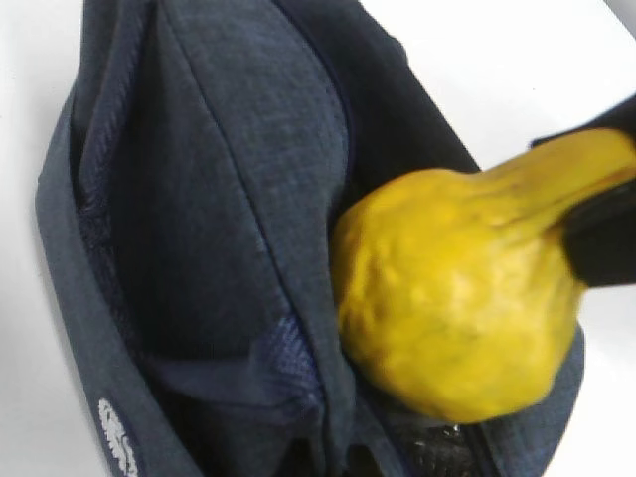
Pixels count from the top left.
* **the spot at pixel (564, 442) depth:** 14.1 inches
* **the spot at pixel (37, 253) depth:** 11.4 inches
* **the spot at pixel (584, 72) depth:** 23.8 inches
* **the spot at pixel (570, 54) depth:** 24.2 inches
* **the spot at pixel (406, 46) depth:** 19.8 inches
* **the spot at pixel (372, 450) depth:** 5.0 inches
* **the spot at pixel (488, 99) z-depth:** 20.1 inches
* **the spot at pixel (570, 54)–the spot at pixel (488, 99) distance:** 7.5 inches
